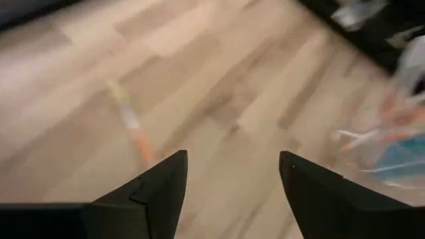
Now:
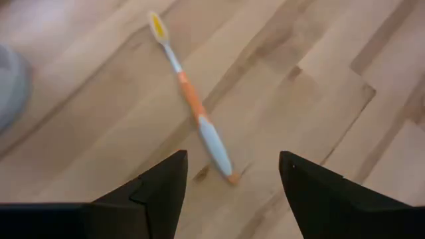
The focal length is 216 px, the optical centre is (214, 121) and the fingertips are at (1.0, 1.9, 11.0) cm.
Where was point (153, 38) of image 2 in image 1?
[112, 100]
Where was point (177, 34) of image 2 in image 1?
[135, 97]
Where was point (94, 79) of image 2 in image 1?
[54, 132]
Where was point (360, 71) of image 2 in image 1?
[285, 128]
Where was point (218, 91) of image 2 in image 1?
[170, 144]
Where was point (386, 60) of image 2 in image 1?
[303, 119]
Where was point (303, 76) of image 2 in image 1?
[241, 132]
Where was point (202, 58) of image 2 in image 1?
[156, 116]
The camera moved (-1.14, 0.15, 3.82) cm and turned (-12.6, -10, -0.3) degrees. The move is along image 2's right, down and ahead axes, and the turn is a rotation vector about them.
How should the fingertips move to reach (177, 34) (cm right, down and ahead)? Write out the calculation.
In image 1: (135, 97)
Lens distortion: small, but the shift is too small to rely on once the turn is undone
Depth by eye ≈ 22.3 cm
Right of the camera = (x - centre x) × depth / focal length = (177 - 214) × 22.3 / 216 = -3.8 cm
Down from the camera = (y - centre y) × depth / focal length = (34 - 121) × 22.3 / 216 = -9.0 cm
From the fingertips = (right, down, depth) - fingertips = (-3.8, -9.0, 22.3) - (1.0, 1.9, 11.0) = (-4.8, -10.9, 11.3) cm
Between the fingers? no
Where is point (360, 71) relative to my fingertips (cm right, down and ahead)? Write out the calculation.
In image 1: (285, 128)
Lens distortion: small, but the shift is too small to rely on once the turn is undone
Depth by eye ≈ 24.0 cm
Right of the camera ≈ 16.5 cm
Down from the camera ≈ -5.7 cm
From the fingertips = (right, down, depth) - fingertips = (16.5, -5.7, 24.0) - (1.0, 1.9, 11.0) = (15.5, -7.6, 13.0) cm
Between the fingers? no
